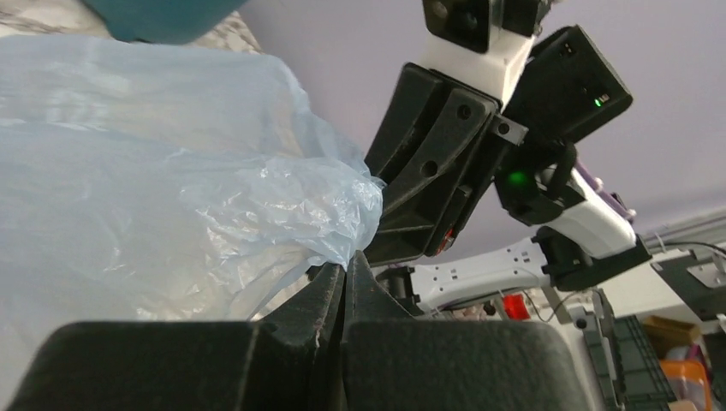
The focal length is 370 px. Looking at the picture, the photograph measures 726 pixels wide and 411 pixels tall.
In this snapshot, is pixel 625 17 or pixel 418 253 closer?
pixel 418 253

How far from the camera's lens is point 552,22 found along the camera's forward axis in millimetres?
639

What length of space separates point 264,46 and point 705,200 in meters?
0.941

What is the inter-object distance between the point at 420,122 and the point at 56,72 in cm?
19.1

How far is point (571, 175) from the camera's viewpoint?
0.326 m

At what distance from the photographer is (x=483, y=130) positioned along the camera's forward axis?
0.633 ft

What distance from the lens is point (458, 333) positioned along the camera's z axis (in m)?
0.033

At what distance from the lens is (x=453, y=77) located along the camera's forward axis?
20.4 centimetres

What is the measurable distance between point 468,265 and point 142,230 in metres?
0.483

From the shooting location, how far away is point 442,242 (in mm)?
230

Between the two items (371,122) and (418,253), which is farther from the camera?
(371,122)

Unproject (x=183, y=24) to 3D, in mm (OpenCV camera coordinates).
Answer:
(-239, -242, 478)

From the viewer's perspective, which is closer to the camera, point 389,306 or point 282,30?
point 389,306

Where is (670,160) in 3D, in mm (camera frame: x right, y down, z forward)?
(574, -93, 692)

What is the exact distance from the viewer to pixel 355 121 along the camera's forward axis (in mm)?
817

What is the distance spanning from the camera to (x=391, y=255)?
222 mm

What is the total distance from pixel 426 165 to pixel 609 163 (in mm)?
690

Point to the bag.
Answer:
(257, 197)
